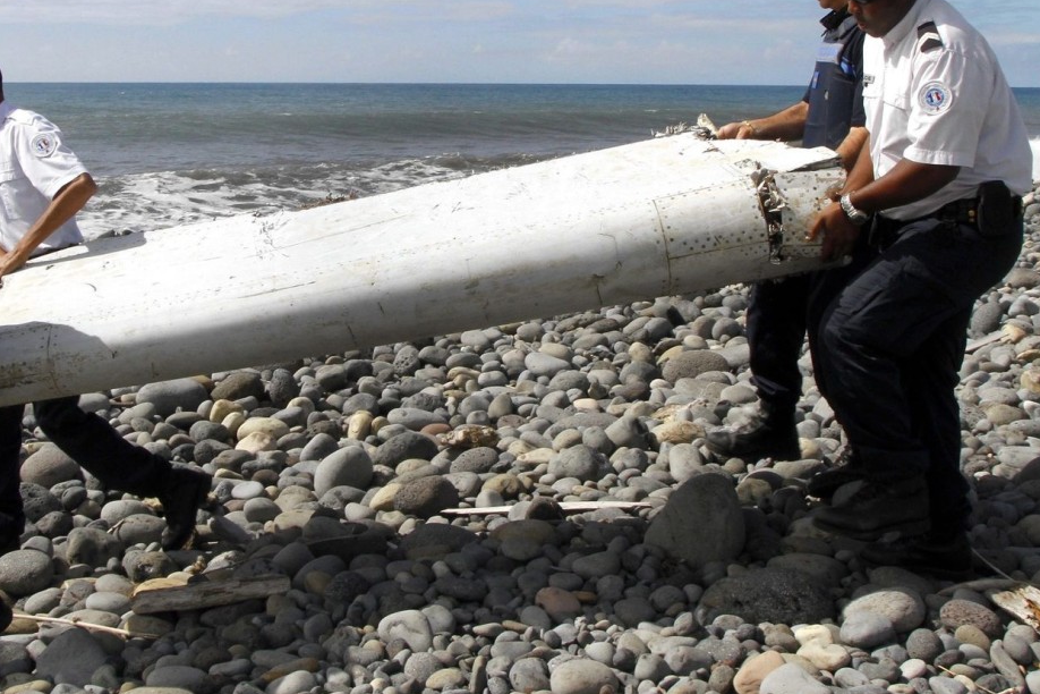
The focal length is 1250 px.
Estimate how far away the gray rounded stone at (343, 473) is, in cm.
527.3
